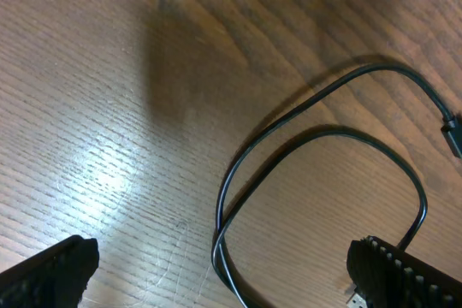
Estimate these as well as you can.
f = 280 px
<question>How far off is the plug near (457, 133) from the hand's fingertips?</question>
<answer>Around 20.1 cm to the plug near (457, 133).</answer>
